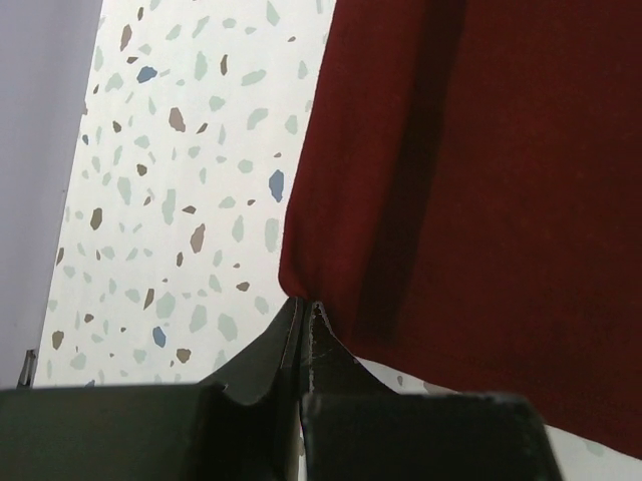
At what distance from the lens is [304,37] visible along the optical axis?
0.778ft

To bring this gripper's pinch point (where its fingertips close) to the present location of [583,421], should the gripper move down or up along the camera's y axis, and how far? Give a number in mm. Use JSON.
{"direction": "down", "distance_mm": 50}

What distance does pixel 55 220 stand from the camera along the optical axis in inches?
13.93

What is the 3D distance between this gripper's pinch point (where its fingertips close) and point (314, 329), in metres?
0.039

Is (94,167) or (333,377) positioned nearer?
(333,377)

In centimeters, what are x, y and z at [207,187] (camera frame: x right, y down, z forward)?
(-8.3, -3.8, 26.9)

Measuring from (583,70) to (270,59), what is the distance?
0.173m

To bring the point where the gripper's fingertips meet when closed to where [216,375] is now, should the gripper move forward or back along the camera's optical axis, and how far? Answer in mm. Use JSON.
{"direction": "back", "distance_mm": 67}

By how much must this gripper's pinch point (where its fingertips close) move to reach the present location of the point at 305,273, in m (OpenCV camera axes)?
(-0.001, -0.013, 0.010)

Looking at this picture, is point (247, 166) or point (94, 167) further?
point (94, 167)

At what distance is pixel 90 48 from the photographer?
1.117 feet

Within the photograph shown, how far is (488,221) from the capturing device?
0.177 metres

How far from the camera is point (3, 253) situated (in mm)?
333

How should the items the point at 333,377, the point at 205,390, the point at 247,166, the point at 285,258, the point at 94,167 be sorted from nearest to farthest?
1. the point at 205,390
2. the point at 333,377
3. the point at 285,258
4. the point at 247,166
5. the point at 94,167

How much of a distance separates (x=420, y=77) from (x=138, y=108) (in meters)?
0.225

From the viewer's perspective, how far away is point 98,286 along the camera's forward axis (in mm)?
319

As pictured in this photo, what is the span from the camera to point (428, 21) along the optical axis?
186 mm

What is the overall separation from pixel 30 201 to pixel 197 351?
0.216 m

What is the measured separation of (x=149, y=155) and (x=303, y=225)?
194mm

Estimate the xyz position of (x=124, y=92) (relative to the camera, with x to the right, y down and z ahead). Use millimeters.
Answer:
(-163, -121, 311)

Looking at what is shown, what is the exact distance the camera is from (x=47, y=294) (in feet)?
1.183

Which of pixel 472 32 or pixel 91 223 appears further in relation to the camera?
pixel 91 223

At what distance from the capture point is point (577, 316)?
16.2 cm

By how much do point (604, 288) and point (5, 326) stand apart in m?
0.450

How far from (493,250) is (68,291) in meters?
0.343

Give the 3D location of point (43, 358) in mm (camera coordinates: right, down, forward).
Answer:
(-258, 104, 351)

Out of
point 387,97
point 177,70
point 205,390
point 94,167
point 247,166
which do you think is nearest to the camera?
point 205,390
